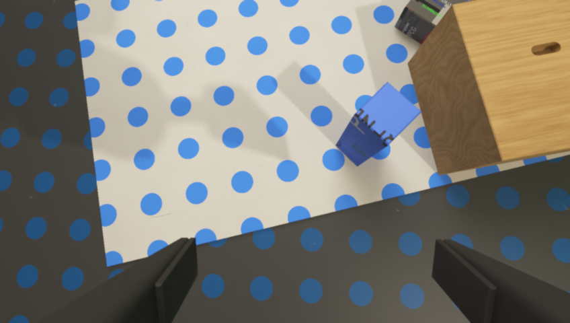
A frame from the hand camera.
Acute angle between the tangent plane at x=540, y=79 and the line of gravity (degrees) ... 90
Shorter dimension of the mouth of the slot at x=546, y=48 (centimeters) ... 0.6
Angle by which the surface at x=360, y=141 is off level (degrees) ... 90
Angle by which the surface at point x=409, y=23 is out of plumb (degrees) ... 0
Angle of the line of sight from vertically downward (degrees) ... 10
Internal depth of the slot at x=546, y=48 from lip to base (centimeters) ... 0.6
